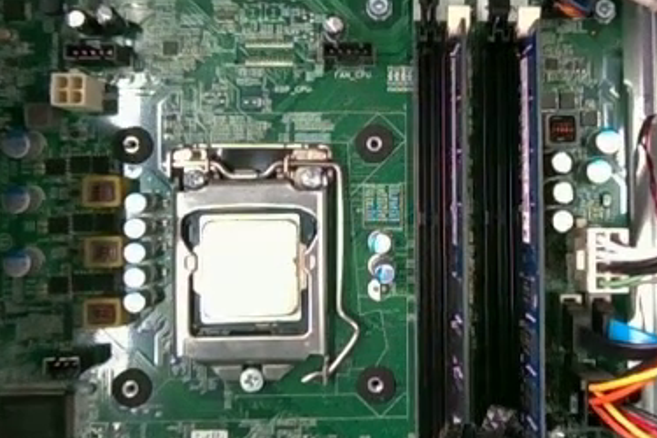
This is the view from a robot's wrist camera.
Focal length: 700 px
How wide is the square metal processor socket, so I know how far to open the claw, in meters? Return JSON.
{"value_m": 0.031}

